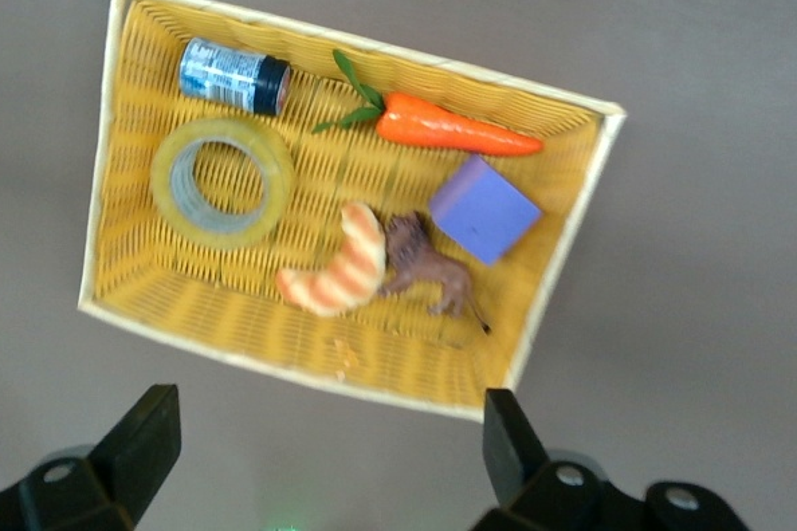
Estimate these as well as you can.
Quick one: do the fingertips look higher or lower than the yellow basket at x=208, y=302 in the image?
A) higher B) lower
B
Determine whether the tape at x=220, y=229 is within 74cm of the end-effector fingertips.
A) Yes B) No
A
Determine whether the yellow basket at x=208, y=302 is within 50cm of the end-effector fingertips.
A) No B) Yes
B
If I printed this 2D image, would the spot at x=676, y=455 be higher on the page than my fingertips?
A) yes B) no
B
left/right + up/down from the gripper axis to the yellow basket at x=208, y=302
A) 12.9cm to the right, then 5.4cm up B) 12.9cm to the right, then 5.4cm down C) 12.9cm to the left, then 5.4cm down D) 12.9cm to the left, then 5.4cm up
C
